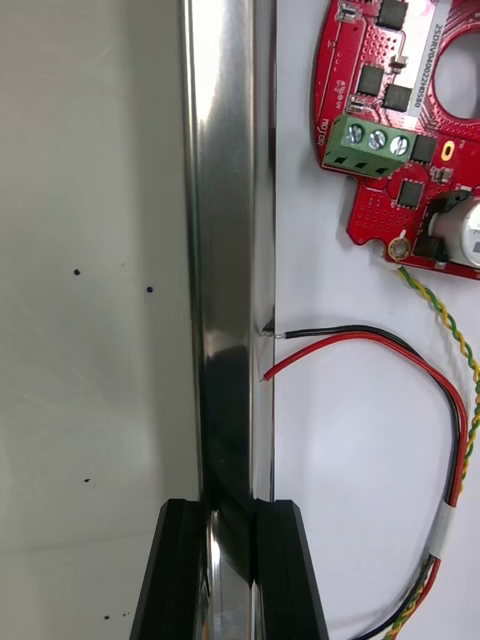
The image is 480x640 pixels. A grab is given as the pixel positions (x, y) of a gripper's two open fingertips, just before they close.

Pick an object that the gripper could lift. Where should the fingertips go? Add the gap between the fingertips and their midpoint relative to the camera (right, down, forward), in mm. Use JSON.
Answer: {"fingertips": [[344, 211], [383, 78]], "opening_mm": 33, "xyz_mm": [34, -44, 101]}

